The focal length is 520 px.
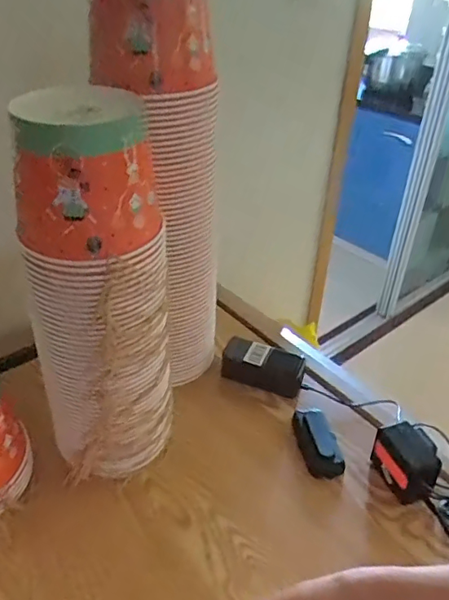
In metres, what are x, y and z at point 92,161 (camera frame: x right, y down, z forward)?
(-0.120, -0.125, 0.465)

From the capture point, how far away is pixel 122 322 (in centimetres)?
56.2

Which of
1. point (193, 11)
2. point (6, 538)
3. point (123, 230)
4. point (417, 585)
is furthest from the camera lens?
point (6, 538)

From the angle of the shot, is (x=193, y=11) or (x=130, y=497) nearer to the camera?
(x=193, y=11)

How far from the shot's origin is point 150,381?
2.131ft

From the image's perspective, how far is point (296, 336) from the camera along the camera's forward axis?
97.8 cm

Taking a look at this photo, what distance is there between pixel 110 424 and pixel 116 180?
31.1 centimetres

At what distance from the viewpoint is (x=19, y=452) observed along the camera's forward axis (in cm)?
65.3

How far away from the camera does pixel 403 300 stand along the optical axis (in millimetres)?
2566

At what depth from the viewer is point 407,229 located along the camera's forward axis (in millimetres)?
2396

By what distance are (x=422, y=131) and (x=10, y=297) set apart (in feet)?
5.551

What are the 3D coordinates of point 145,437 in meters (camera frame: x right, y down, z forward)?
(-0.103, 0.180, 0.686)

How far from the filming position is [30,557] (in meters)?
0.608

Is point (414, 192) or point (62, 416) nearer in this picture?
point (62, 416)

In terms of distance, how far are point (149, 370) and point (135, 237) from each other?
0.618 ft

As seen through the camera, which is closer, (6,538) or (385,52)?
(6,538)

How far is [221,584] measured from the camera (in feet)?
1.952

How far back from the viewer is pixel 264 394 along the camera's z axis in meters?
0.840

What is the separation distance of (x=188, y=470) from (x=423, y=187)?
1897mm

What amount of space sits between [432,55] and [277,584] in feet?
7.667

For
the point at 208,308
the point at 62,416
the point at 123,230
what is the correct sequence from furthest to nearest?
the point at 208,308
the point at 62,416
the point at 123,230

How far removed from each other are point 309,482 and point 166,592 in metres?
0.232

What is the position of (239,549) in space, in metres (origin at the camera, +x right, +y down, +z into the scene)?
(0.017, 0.297, 0.635)
